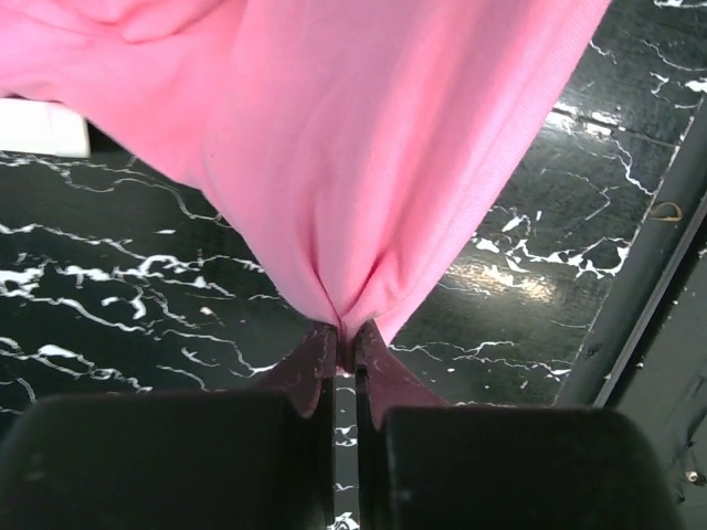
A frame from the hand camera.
[request] Is it the case that the spot at <45, 72> is closer to the camera than the spot at <302, 452>?
[reply] No.
[request] depth of the spot at <161, 360> relative to the spot at <80, 27>, how much more
Give it in millimetres. Number only.
[reply] 84
[request] how far away is the spot at <148, 380> from the camera in this shot
Give it in millimetres. Number only.
[reply] 318
[request] How much is the distance from the spot at <302, 452> to the spot at <45, 72> (millimetres)? Number only.
[reply] 267
[request] how far between the spot at <80, 27> and the spot at <161, 360>
Give it in millimetres. Number only.
[reply] 213
[request] Looking at this photo, what's the depth of the spot at <115, 89> (millimetres)? Number only.
[reply] 231
[request] I'd like the distance from the camera to the spot at <558, 318>. Give it in millimetres. Number only.
[reply] 290
[request] how far apart the spot at <558, 318> and the spot at <115, 89>
Give it in millimetres. Number only.
[reply] 303
